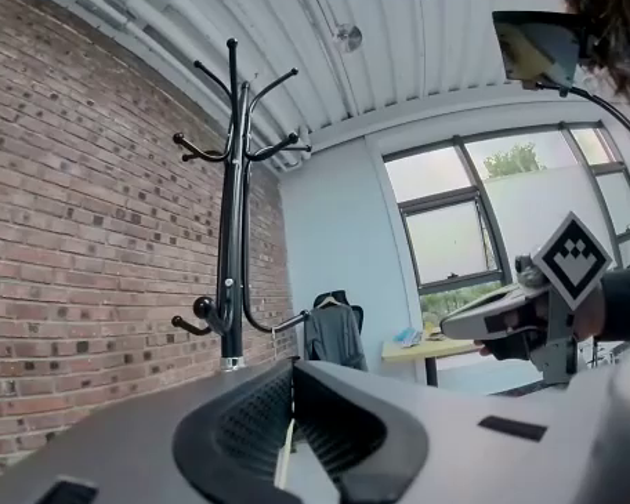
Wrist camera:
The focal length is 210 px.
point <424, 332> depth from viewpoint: 4.6 feet.
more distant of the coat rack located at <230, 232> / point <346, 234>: Point <346, 234>.
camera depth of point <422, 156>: 7.4 feet.
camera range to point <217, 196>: 4.2 feet.
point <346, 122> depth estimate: 7.2 feet.
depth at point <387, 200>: 6.5 feet.
